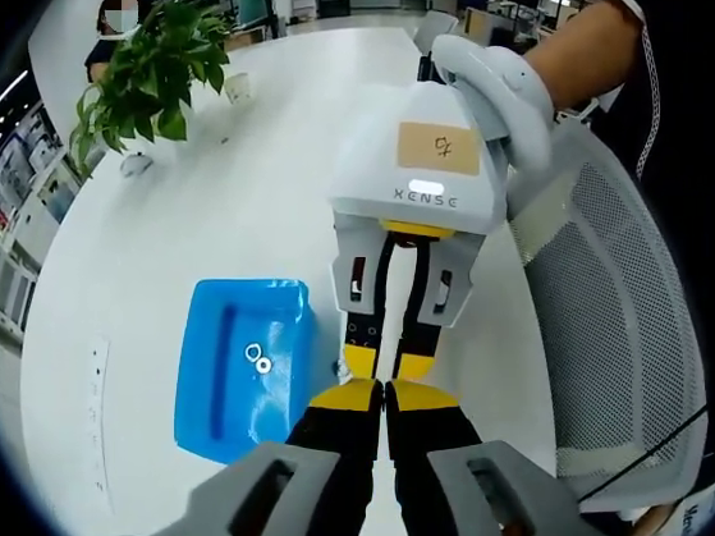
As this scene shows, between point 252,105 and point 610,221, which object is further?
point 252,105

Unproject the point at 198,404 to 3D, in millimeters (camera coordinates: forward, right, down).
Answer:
(201, -154, 131)

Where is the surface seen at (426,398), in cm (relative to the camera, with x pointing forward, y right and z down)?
(8.8, 2.4, 4.8)

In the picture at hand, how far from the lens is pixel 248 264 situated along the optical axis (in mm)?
310

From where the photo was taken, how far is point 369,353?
0.165 m

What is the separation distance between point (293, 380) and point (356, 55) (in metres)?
0.950

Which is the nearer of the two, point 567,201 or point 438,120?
point 438,120

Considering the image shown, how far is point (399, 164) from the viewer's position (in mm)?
78

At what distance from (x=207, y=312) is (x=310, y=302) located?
11.1 centimetres

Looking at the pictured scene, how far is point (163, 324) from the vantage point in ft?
0.903

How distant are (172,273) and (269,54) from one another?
108.7 centimetres

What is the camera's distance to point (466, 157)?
7.4cm

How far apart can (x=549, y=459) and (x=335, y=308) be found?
28.2cm

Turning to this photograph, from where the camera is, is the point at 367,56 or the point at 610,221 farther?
the point at 367,56

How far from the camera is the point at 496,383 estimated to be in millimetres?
220

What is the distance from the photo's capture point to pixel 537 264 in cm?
33.2

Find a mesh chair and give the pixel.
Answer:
[605, 334]

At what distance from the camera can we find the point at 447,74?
0.268 ft
